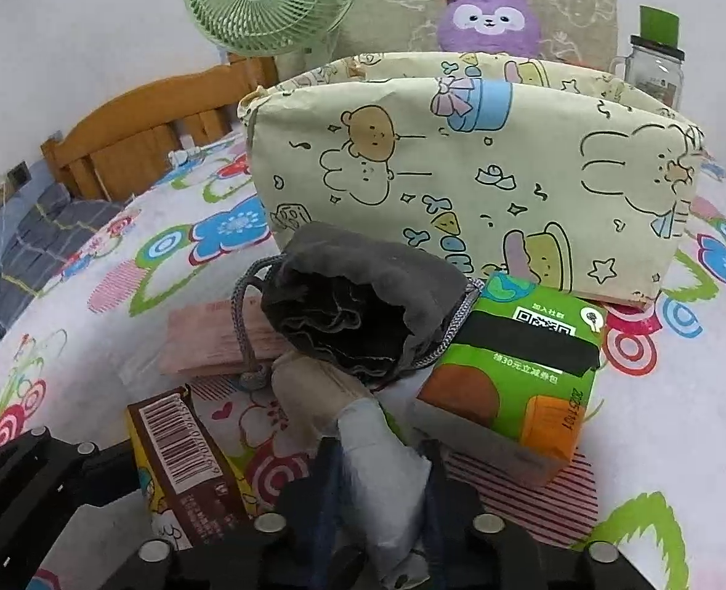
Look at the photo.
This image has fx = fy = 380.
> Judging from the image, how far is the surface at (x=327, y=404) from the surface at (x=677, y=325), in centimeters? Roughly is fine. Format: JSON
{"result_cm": 18}
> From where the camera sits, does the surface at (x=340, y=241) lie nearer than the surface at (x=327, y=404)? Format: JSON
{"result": false}
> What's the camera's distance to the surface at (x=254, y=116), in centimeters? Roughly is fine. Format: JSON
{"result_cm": 14}
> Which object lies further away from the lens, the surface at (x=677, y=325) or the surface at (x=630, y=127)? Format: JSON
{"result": "surface at (x=677, y=325)"}
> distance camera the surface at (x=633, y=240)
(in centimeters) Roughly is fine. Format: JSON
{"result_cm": 13}
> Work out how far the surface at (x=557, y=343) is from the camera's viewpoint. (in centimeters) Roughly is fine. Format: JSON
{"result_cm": 12}
